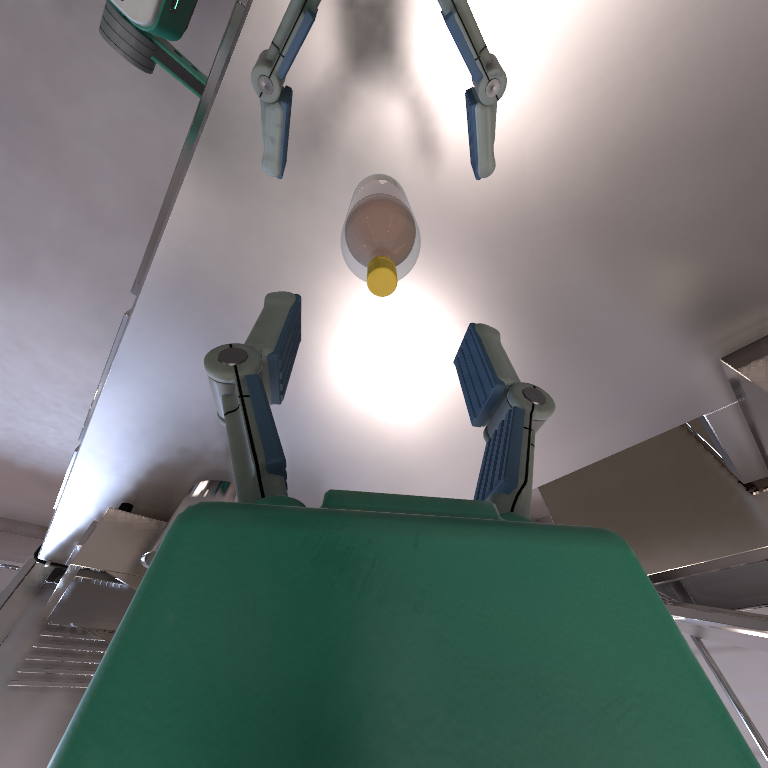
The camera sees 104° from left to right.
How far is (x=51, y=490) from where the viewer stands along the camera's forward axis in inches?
91.82

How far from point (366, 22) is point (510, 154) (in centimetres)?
16.2

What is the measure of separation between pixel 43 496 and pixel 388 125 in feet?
11.94

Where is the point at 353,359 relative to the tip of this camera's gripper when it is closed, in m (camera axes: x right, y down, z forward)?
(-0.047, -0.020, 0.331)

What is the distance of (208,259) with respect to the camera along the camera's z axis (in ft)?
1.16

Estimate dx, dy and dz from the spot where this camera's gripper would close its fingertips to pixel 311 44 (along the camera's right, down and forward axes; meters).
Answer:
(-0.060, -0.260, 0.118)

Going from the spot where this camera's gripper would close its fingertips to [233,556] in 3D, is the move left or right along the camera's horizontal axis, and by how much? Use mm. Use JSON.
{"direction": "left", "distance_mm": 19}

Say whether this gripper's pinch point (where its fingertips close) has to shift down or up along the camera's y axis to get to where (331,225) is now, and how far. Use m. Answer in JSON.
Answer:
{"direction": "up", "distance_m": 0.160}

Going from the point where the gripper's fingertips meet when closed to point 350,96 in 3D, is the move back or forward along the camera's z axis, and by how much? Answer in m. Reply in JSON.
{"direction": "forward", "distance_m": 0.139}

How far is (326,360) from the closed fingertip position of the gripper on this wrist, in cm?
34.3

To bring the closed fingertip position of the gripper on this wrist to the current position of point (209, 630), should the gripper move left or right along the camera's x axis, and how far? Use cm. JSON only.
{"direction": "left", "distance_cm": 1.9}

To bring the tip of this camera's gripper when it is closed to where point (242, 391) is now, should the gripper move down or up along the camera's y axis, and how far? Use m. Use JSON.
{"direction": "down", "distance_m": 0.019}

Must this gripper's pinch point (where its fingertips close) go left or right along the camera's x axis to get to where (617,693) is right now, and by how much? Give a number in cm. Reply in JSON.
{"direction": "right", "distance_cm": 2.6}

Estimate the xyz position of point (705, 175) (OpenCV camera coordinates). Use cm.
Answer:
(33.3, -21.6, 30.9)

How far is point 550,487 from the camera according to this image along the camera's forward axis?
1107 mm

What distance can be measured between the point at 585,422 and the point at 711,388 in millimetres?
199

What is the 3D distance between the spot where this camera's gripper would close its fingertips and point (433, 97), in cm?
28.0

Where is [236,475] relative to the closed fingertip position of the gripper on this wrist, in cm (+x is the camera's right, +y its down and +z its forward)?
(-3.3, 3.8, -5.9)

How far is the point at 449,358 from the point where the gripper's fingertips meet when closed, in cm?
34.9

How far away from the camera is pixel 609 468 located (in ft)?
3.27
